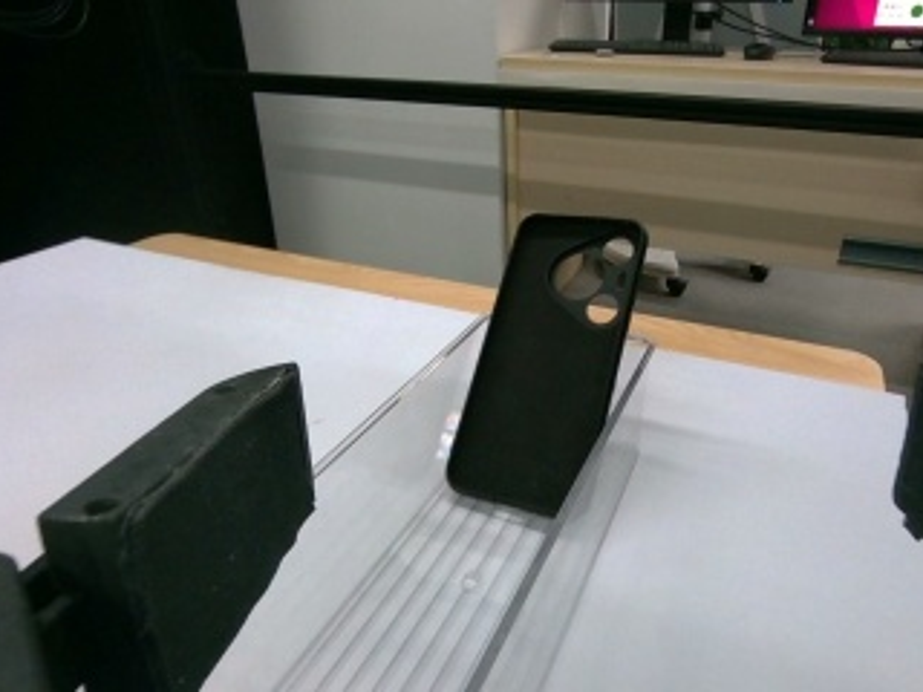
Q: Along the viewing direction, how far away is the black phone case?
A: around 339 millimeters
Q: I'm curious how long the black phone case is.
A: around 165 millimeters
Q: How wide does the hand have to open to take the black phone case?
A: around 77 millimeters
